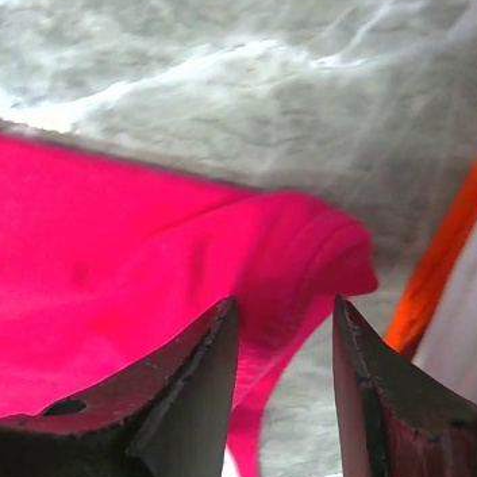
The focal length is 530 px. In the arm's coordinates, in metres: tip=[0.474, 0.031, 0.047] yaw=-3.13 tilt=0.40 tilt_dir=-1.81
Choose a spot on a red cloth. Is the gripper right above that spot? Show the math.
Red cloth: pixel (26, 266)
Where the gripper would land: (279, 277)
Error right in the image ≈ -0.077 m
Error up in the image ≈ 0.004 m
Image right, in the arm's axes = (cos(yaw), sin(yaw)) = (cos(-3.13), sin(-3.13)) = (-1.000, -0.012)
Image up, in the arm's axes = (-sin(yaw), cos(yaw)) = (0.012, -1.000)
Move = error right × image right + error up × image up = -0.077 × (-1.000, -0.012) + 0.004 × (0.012, -1.000) = (0.077, -0.003) m
Target = tip + move = (0.474, 0.031) + (0.077, -0.003) = (0.551, 0.028) m
Length of the move = √(0.077² + (-0.003)²) = 0.077 m
Lined up (within 0.02 m)? 0.077 ≥ 0.02, so no
